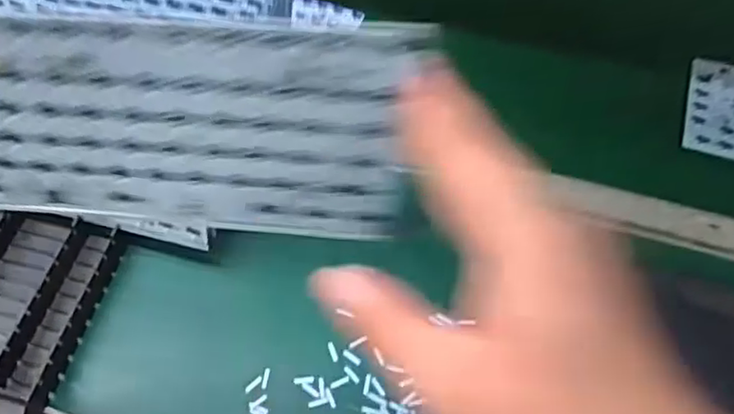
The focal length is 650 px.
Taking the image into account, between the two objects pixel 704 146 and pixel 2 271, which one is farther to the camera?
pixel 704 146

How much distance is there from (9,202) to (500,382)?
0.252m

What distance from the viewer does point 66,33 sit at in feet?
0.759

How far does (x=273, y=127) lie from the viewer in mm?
271

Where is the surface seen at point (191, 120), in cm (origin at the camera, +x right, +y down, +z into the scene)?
(-7.4, -3.6, 26.6)

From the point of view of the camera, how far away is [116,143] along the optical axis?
278 millimetres

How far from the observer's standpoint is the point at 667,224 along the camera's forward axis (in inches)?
22.81

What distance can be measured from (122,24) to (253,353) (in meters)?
0.307

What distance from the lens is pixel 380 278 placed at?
22.8 centimetres

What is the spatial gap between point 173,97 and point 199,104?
1.1 centimetres

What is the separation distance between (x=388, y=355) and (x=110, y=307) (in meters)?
0.345

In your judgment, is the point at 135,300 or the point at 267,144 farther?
the point at 135,300

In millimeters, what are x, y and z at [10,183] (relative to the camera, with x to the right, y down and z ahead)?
(-177, -12, 300)

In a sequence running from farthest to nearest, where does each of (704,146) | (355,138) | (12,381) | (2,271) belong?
(704,146), (2,271), (12,381), (355,138)

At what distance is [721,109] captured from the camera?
67.0 cm

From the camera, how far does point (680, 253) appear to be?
575 millimetres

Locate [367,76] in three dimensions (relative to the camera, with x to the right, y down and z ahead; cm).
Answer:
(-0.1, -4.9, 25.0)

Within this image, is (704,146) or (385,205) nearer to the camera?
(385,205)

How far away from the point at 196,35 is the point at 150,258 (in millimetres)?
318

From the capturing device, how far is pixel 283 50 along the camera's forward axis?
0.241 metres

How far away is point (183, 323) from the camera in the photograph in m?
0.493

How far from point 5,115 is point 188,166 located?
0.084 meters

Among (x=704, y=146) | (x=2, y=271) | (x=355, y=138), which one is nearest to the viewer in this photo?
(x=355, y=138)
